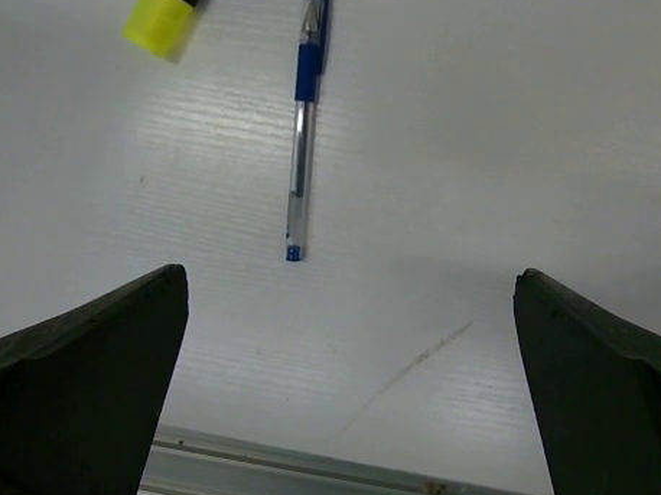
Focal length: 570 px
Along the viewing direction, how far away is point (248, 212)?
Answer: 31 centimeters
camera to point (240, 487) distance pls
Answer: 34 centimeters
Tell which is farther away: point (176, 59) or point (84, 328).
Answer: point (176, 59)
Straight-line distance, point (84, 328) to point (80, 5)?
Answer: 27 centimeters
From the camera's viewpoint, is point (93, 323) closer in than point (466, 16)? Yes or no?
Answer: yes
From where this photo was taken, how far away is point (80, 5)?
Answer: 31 centimeters
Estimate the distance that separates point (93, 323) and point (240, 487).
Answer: 27 centimeters
